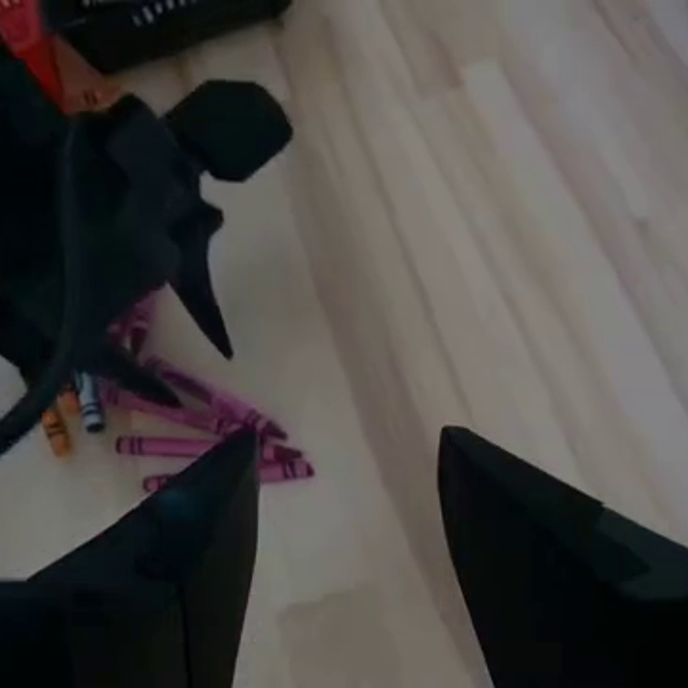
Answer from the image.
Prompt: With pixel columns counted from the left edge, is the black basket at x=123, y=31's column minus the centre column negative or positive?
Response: negative

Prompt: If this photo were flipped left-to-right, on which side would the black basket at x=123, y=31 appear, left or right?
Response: right

